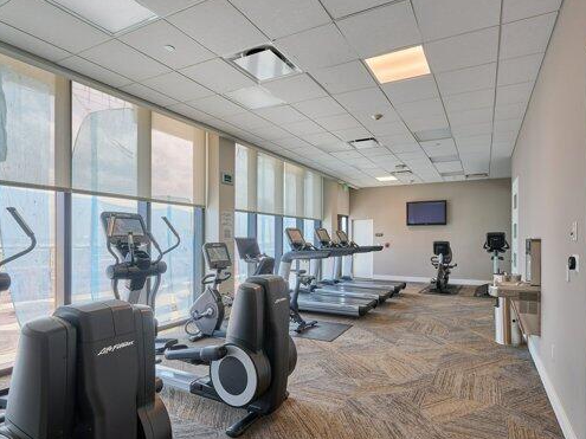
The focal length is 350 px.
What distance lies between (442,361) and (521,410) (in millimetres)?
1096

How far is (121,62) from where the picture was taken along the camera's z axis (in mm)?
3654

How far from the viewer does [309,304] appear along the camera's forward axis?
606cm

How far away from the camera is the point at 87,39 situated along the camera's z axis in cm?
326

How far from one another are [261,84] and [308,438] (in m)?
3.55

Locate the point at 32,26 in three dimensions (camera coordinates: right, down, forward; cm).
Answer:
(-214, -159, 309)

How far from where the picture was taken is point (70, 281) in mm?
4062

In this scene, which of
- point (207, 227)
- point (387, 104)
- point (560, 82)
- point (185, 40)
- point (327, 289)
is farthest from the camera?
point (327, 289)

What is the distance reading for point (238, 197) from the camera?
675cm

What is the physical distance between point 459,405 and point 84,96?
500 centimetres

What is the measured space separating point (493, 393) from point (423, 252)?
8039mm

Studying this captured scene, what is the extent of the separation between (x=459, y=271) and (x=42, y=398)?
10.5 meters

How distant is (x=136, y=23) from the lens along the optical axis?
3017 mm

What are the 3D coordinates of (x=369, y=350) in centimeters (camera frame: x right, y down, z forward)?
(93, 158, 406)

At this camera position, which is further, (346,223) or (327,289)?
(346,223)

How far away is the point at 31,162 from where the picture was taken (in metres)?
3.71

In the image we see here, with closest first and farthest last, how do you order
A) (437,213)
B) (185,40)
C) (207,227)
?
1. (185,40)
2. (207,227)
3. (437,213)

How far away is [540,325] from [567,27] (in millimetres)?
2526

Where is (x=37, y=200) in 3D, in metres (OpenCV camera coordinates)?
(-2.66, -0.19, 3.82)

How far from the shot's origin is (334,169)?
8.79 m

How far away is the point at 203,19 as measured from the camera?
2921 mm

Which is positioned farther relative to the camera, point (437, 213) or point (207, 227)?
point (437, 213)

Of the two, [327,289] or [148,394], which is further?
[327,289]
